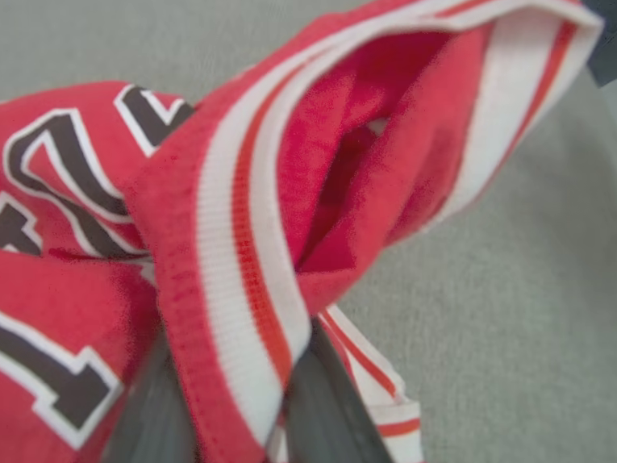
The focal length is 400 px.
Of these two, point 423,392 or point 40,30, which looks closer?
point 423,392

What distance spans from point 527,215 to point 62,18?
0.981 feet

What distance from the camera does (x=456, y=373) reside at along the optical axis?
17.1 cm

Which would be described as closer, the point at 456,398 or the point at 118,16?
the point at 456,398

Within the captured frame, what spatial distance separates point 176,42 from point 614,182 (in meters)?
0.271

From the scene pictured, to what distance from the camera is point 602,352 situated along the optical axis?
7.73 inches

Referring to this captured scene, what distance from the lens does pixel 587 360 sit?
19.2cm

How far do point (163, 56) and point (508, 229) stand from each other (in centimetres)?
21.1

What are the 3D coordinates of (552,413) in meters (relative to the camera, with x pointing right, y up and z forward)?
(0.094, -0.071, 0.176)

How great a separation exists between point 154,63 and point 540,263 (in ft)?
0.756

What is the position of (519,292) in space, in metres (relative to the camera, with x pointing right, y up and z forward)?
(0.093, -0.027, 0.197)

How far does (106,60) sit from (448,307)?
225 mm

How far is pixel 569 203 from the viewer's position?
232 millimetres

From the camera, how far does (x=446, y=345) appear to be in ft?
0.576

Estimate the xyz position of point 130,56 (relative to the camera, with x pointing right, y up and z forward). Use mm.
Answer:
(-107, 106, 220)

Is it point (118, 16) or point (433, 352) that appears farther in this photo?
point (118, 16)

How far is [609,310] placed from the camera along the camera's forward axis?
0.684 ft

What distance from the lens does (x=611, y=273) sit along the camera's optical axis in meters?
0.219

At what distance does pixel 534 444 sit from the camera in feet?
0.550

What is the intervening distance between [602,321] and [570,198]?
0.217ft

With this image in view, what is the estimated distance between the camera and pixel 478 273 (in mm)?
196
